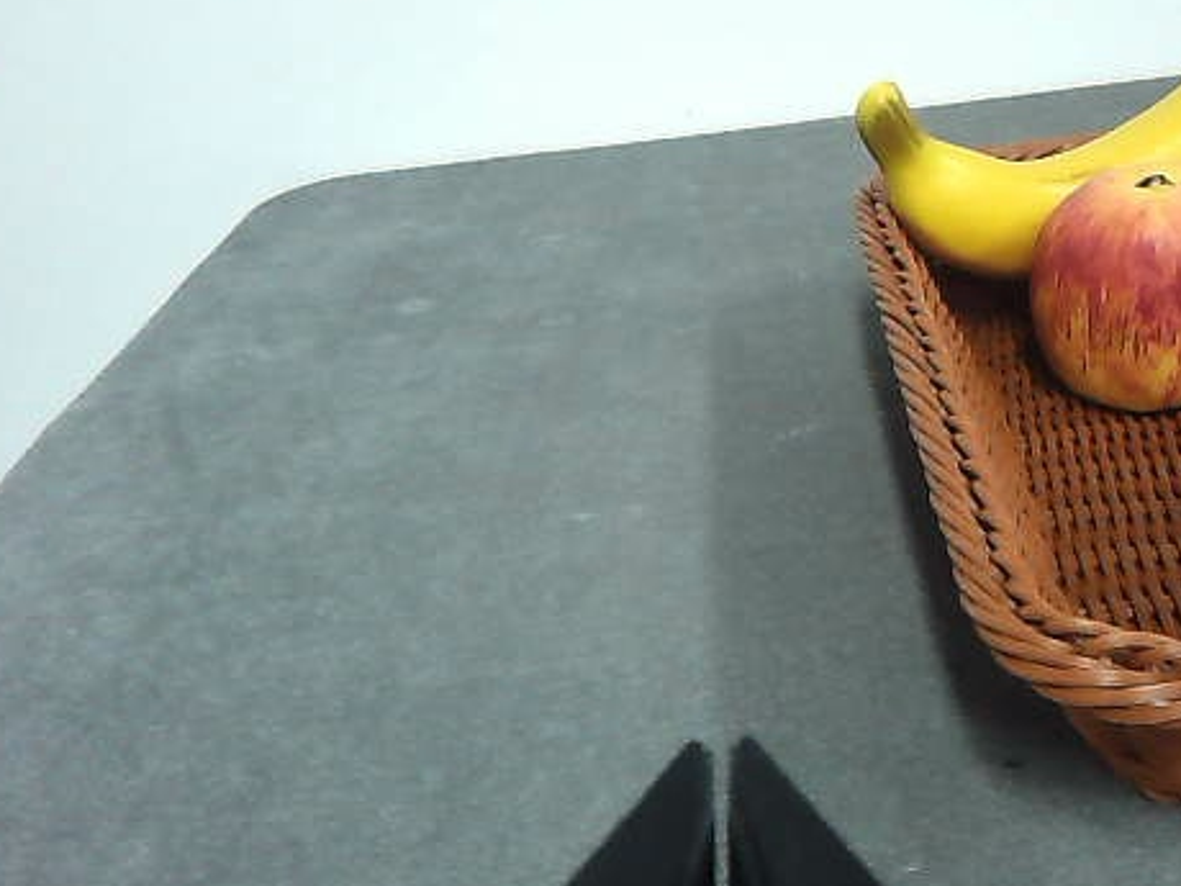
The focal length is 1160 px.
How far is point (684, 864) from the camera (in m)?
0.095
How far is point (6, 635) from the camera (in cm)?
35.6
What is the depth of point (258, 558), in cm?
37.5
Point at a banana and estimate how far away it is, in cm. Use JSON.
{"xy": [974, 209], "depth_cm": 38.2}
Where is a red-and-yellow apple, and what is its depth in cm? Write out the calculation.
Position in the image: (1151, 255)
Edges: (1150, 165), (1150, 409)
Apparent span = 409 - 165 = 244 px
True span ≈ 7.3 cm
Distance = focal length · true span / apparent span = 1160 · 7.3 / 244 = 34.7 cm
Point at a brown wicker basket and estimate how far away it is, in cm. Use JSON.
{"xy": [1077, 507], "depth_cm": 33.1}
